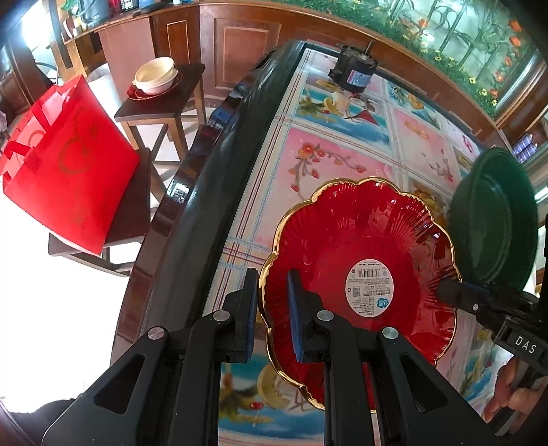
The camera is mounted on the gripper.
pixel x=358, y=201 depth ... 14.6 cm
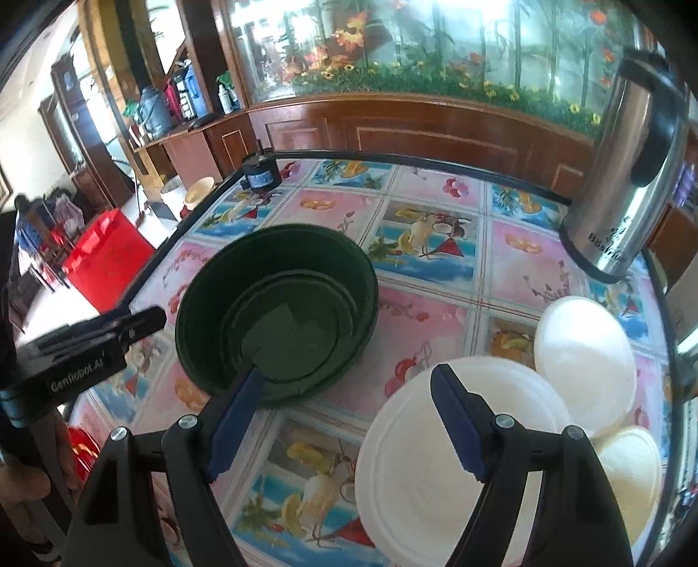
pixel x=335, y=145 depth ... 103.5 cm
